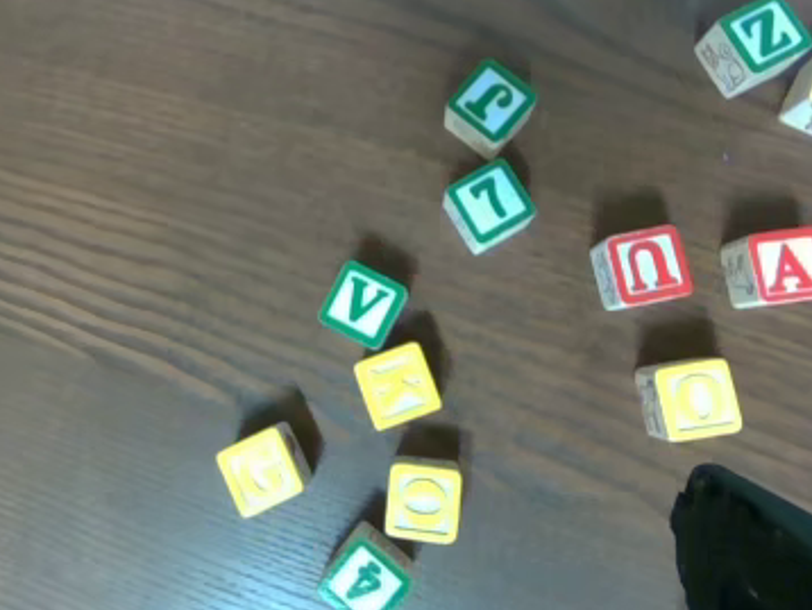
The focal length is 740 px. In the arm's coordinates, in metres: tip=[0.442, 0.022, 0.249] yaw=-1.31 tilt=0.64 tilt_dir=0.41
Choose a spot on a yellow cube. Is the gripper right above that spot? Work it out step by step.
Yellow cube: pixel (395, 379)
Where the gripper would land: (370, 422)
Error right in the image: about 0.010 m
Error up in the image: about 0.018 m
Image right, in the arm's axes = (cos(yaw), sin(yaw)) = (cos(-1.31), sin(-1.31)) = (0.258, -0.966)
Image up, in the arm's axes = (-sin(yaw), cos(yaw)) = (0.966, 0.258)
Move = error right * image right + error up * image up = 0.010 * (0.258, -0.966) + 0.018 * (0.966, 0.258) = (0.020, -0.005) m
Goal = tip + move = (0.442, 0.022) + (0.020, -0.005) = (0.462, 0.017) m
Distance to move = sqrt(0.020^2 + (-0.005)^2) = 0.021 m
Lined up (within 0.02 m)? 0.021 >= 0.02, so no
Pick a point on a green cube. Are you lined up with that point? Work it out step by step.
Green cube: pixel (486, 200)
Where the gripper would land: (370, 422)
Error right in the image: about 0.050 m
Error up in the image: about 0.095 m
Image right, in the arm's axes = (cos(yaw), sin(yaw)) = (cos(-1.31), sin(-1.31)) = (0.258, -0.966)
Image up, in the arm's axes = (-sin(yaw), cos(yaw)) = (0.966, 0.258)
Move = error right * image right + error up * image up = 0.050 * (0.258, -0.966) + 0.095 * (0.966, 0.258) = (0.105, -0.024) m
Goal = tip + move = (0.442, 0.022) + (0.105, -0.024) = (0.547, -0.002) m
Distance to move = sqrt(0.105^2 + (-0.024)^2) = 0.108 m
Lined up (within 0.02 m)? 0.108 >= 0.02, so no
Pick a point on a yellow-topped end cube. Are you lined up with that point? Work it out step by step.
Yellow-topped end cube: pixel (427, 481)
Where the gripper would land: (370, 422)
Error right in the image: about 0.024 m
Error up in the image: about -0.024 m
Image right, in the arm's axes = (cos(yaw), sin(yaw)) = (cos(-1.31), sin(-1.31)) = (0.258, -0.966)
Image up, in the arm's axes = (-sin(yaw), cos(yaw)) = (0.966, 0.258)
Move = error right * image right + error up * image up = 0.024 * (0.258, -0.966) + (-0.024) * (0.966, 0.258) = (-0.017, -0.029) m
Goal = tip + move = (0.442, 0.022) + (-0.017, -0.029) = (0.425, -0.007) m
Distance to move = sqrt((-0.017)^2 + (-0.029)^2) = 0.034 m
Lined up (within 0.02 m)? 0.034 >= 0.02, so no
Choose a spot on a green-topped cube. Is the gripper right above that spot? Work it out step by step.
Green-topped cube: pixel (366, 586)
Where the gripper would land: (370, 422)
Error right in the image: about -0.003 m
Error up in the image: about -0.068 m
Image right, in the arm's axes = (cos(yaw), sin(yaw)) = (cos(-1.31), sin(-1.31)) = (0.258, -0.966)
Image up, in the arm's axes = (-sin(yaw), cos(yaw)) = (0.966, 0.258)
Move = error right * image right + error up * image up = -0.003 * (0.258, -0.966) + (-0.068) * (0.966, 0.258) = (-0.066, -0.015) m
Goal = tip + move = (0.442, 0.022) + (-0.066, -0.015) = (0.376, 0.007) m
Distance to move = sqrt((-0.066)^2 + (-0.015)^2) = 0.068 m
Lined up (within 0.02 m)? 0.068 >= 0.02, so no
